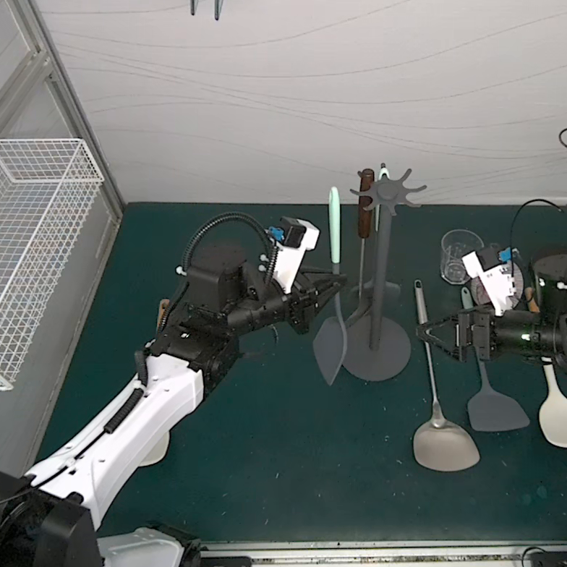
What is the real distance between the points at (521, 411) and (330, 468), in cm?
33.2
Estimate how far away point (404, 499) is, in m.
0.829
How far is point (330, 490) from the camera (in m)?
0.837
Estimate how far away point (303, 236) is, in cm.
67.0
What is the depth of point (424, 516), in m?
0.811
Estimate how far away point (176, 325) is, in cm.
63.3
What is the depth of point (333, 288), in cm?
75.5
